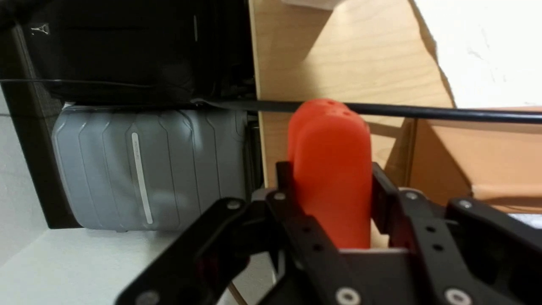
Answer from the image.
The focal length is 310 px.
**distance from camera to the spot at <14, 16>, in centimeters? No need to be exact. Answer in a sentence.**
The spot at <14, 16> sits 71 centimeters from the camera.

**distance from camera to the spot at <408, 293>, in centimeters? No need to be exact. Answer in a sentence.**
The spot at <408, 293> sits 8 centimeters from the camera.

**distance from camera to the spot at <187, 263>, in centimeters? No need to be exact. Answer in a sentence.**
The spot at <187, 263> sits 9 centimeters from the camera.

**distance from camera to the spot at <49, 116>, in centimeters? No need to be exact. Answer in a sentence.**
The spot at <49, 116> sits 95 centimeters from the camera.

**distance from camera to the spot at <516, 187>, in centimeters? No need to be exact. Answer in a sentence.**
The spot at <516, 187> sits 13 centimeters from the camera.

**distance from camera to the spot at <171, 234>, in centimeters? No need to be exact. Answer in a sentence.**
The spot at <171, 234> sits 94 centimeters from the camera.

